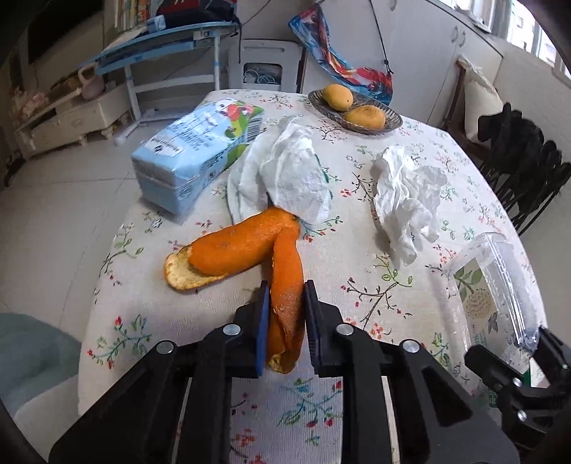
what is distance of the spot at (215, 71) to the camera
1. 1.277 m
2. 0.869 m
2.
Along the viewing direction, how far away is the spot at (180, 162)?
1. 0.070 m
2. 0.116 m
2.
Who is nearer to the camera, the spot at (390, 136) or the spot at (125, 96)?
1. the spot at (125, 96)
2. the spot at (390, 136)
2.
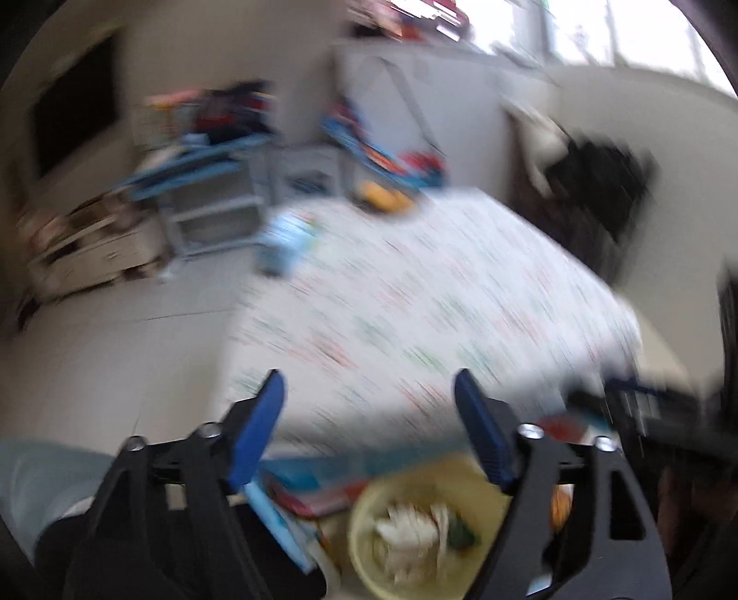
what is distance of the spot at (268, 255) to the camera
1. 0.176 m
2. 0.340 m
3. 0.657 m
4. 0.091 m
2.
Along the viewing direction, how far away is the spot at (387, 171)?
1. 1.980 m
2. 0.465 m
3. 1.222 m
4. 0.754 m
3.
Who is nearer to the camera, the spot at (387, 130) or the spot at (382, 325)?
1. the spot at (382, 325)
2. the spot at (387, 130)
1.
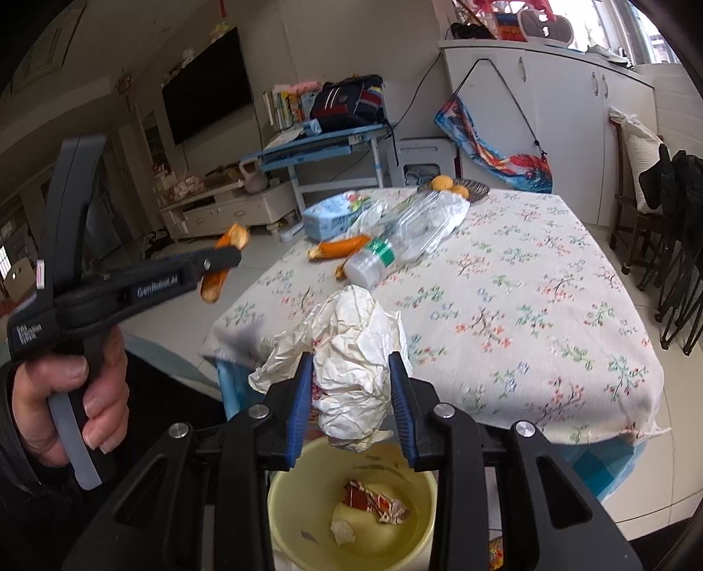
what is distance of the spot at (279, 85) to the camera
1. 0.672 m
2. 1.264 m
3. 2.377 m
2.
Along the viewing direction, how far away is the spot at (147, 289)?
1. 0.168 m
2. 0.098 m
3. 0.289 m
2.
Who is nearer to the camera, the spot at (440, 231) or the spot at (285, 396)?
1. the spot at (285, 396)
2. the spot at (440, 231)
1.
